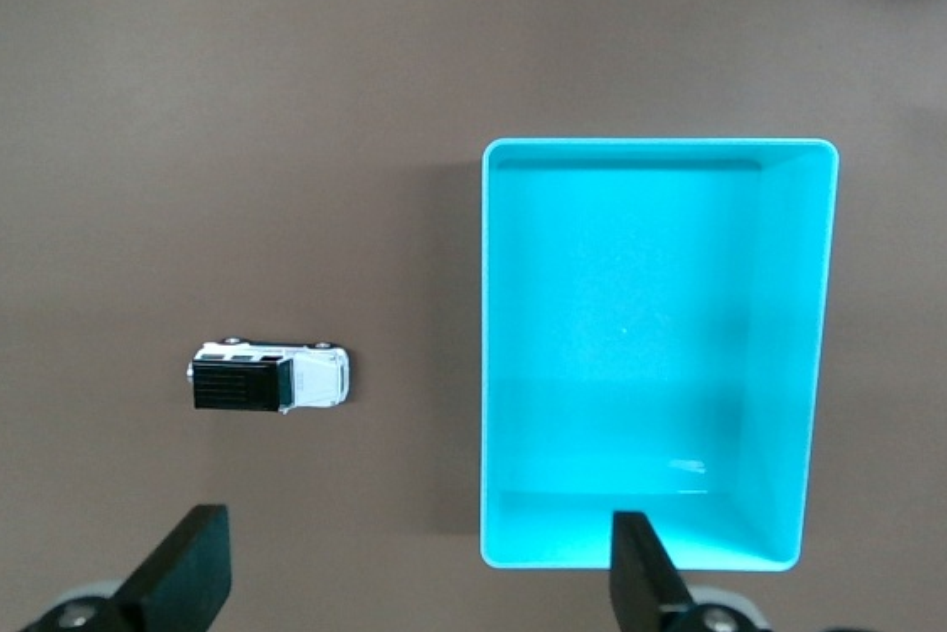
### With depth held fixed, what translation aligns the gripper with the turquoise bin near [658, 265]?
17.5 cm to the right, 3.0 cm up

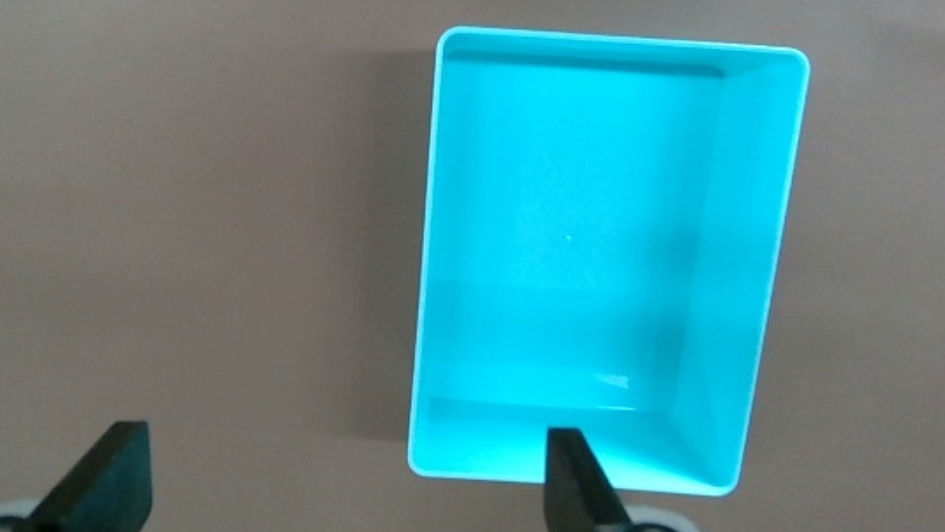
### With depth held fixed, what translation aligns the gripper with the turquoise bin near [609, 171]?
18.6 cm to the right, 3.2 cm up

